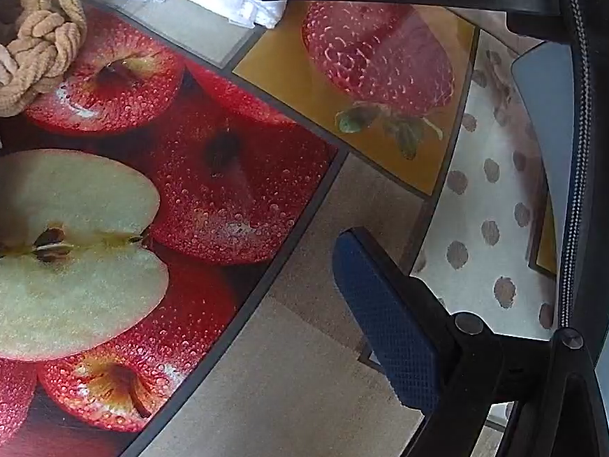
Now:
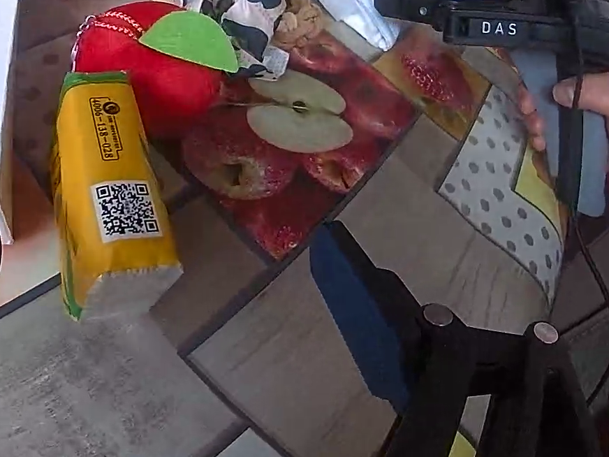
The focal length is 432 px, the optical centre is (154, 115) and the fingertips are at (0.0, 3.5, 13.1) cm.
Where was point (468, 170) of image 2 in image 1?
[446, 269]
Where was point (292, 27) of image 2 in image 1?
[4, 75]
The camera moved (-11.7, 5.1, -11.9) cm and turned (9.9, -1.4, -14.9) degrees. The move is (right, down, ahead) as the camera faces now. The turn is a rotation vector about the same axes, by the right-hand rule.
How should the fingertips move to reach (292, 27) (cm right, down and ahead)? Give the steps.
Match in image 1: (4, 75)
Lens distortion: small
Corrected for the turn = (4, 75) rotated by (-9.9, 1.4, 14.9) degrees = (22, 114)
Shift in x = 22 − 292 = -270 px
Pixels from centre = 22 − 154 = -132 px
Depth = (focal length × move right − pixels from centre × move ahead) / shift = (432 × (-11.7) − (-132) × (-11.9)) / (-270) = (-5054.4 − 1570.8) / (-270) = -6625.2 / (-270) = 24.5 cm
Right of the camera ≈ 8.2 cm
Down from the camera ≈ -5.3 cm
From the fingertips = (right, down, depth) − fingertips = (8.2, -5.3, 24.5) − (0.0, 3.5, 13.1) = (8.2, -8.8, 11.4) cm
Is that point where the fingertips would close? no
